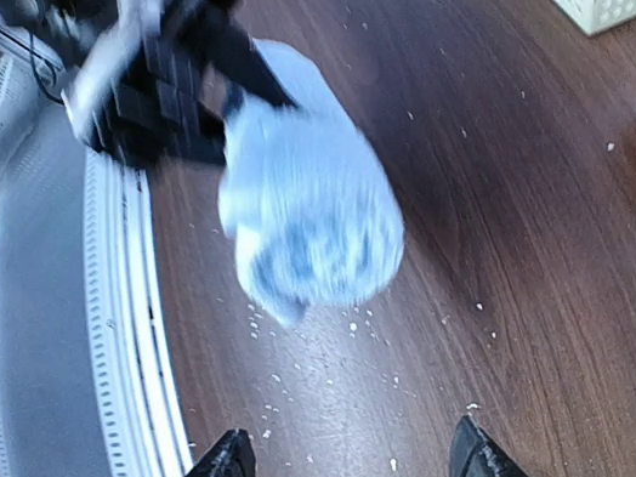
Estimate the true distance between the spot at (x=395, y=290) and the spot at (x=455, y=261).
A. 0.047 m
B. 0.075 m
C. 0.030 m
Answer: A. 0.047 m
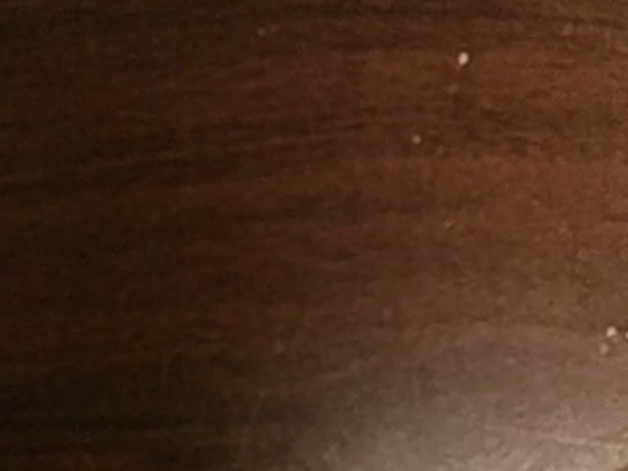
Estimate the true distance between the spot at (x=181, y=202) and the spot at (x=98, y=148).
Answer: 0.013 m.
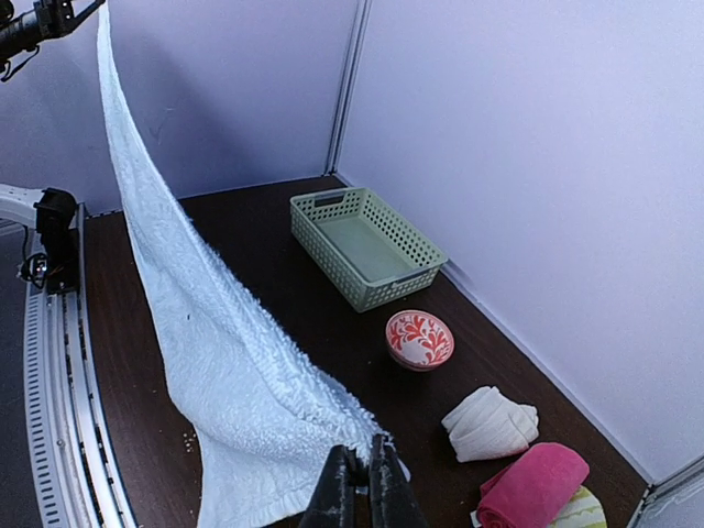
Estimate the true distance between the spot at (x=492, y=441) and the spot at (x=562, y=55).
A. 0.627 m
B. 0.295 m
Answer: A. 0.627 m
